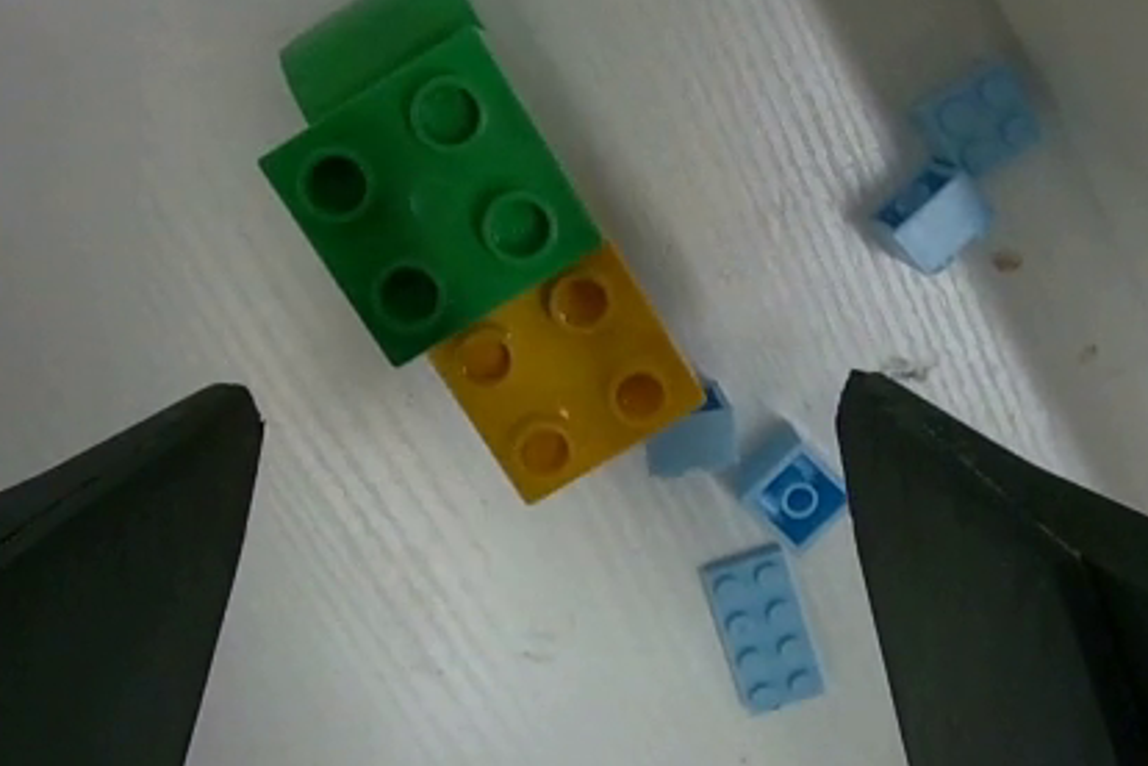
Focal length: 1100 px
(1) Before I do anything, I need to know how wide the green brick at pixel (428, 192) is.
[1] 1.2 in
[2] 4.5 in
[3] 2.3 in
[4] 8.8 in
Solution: 1
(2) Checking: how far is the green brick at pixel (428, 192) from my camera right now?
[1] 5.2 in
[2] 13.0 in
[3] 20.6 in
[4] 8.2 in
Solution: 1
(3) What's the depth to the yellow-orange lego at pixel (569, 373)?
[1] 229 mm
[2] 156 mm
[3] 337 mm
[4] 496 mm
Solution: 2
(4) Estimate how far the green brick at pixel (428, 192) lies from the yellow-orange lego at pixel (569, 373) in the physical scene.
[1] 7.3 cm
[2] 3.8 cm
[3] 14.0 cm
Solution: 2
